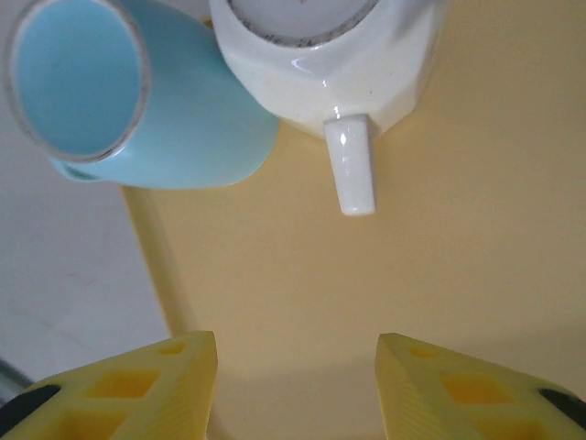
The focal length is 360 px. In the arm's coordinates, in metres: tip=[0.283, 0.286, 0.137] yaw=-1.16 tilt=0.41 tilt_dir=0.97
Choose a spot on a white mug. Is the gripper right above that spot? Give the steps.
White mug: at (339, 68)
Spot straight below the gripper: (342, 254)
Error right in the picture: about 0.008 m
Error up in the picture: about 0.073 m
Picture right, in the arm's axes = (cos(yaw), sin(yaw)) = (cos(-1.16), sin(-1.16)) = (0.399, -0.917)
Picture up, in the arm's axes = (-sin(yaw), cos(yaw)) = (0.917, 0.399)
Move = error right * picture right + error up * picture up = 0.008 * (0.399, -0.917) + 0.073 * (0.917, 0.399) = (0.070, 0.022) m
Goal = tip + move = (0.283, 0.286) + (0.070, 0.022) = (0.353, 0.308) m
Length of the move = sqrt(0.070^2 + 0.022^2) = 0.073 m
Lined up (within 0.02 m)? 0.073 >= 0.02, so no
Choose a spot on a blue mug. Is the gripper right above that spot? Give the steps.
Blue mug: at (123, 86)
Spot straight below the gripper: (342, 254)
Error right in the picture: about -0.063 m
Error up in the picture: about 0.073 m
Picture right, in the arm's axes = (cos(yaw), sin(yaw)) = (cos(-1.16), sin(-1.16)) = (0.399, -0.917)
Picture up, in the arm's axes = (-sin(yaw), cos(yaw)) = (0.917, 0.399)
Move = error right * picture right + error up * picture up = -0.063 * (0.399, -0.917) + 0.073 * (0.917, 0.399) = (0.042, 0.087) m
Goal = tip + move = (0.283, 0.286) + (0.042, 0.087) = (0.325, 0.373) m
Length of the move = sqrt(0.042^2 + 0.087^2) = 0.097 m
Lined up (within 0.02 m)? 0.097 >= 0.02, so no
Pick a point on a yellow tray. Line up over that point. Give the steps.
Yellow tray: at (467, 263)
Spot straight below the gripper: (342, 254)
Error right in the picture: about 0.067 m
Error up in the picture: about -0.001 m
Picture right, in the arm's axes = (cos(yaw), sin(yaw)) = (cos(-1.16), sin(-1.16)) = (0.399, -0.917)
Picture up, in the arm's axes = (-sin(yaw), cos(yaw)) = (0.917, 0.399)
Move = error right * picture right + error up * picture up = 0.067 * (0.399, -0.917) + (-0.001) * (0.917, 0.399) = (0.026, -0.062) m
Goal = tip + move = (0.283, 0.286) + (0.026, -0.062) = (0.309, 0.224) m
Length of the move = sqrt(0.026^2 + (-0.062)^2) = 0.067 m
Lined up before the move (within 0.02 m)? 0.067 >= 0.02, so no
